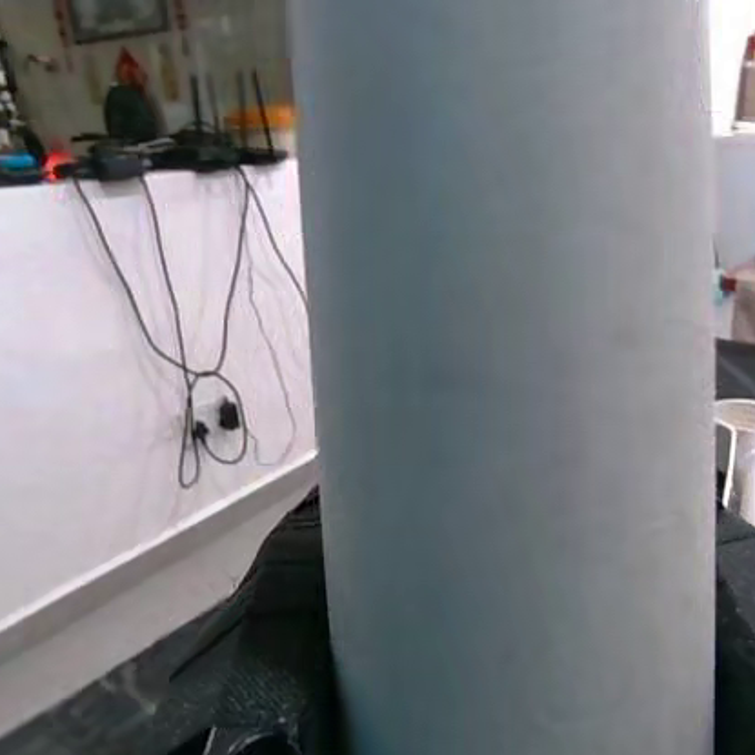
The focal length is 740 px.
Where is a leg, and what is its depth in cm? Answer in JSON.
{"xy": [504, 366], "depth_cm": 5.7}
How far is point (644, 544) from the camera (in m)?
0.06
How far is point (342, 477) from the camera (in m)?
0.06
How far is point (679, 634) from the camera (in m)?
0.06
